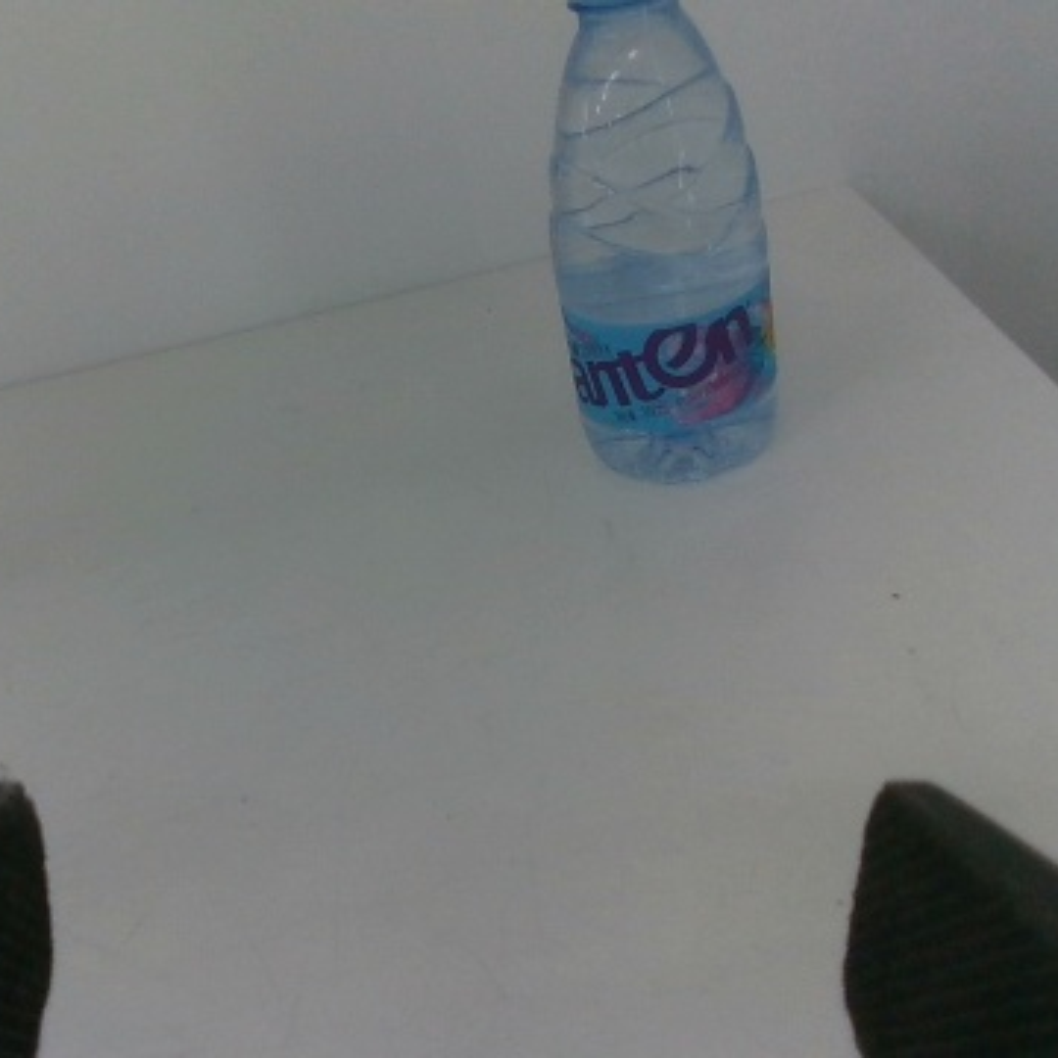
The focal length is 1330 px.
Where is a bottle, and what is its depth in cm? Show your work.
Position in the image: (656, 218)
Edges: (554, 247), (762, 230)
Span in the image = sqrt((762 - 554)^2 + (247 - 230)^2) = 209 px
Physical span ≈ 6.2 cm
Distance = focal length * physical span / span in the image = 1330 * 6.2 / 209 = 39.5 cm
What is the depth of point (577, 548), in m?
0.421
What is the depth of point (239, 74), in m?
0.564
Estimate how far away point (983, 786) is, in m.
0.305
